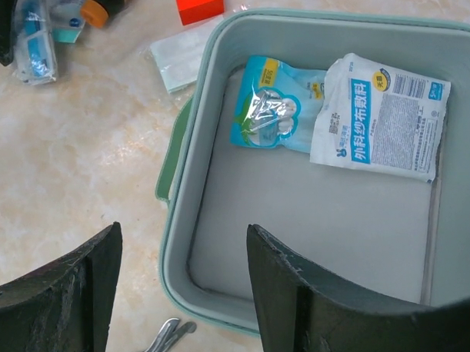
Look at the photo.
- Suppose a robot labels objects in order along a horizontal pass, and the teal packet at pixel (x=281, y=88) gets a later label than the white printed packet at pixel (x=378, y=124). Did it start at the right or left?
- right
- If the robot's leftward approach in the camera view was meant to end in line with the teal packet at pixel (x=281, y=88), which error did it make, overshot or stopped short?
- overshot
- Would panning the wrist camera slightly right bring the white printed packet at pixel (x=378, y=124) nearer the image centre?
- yes
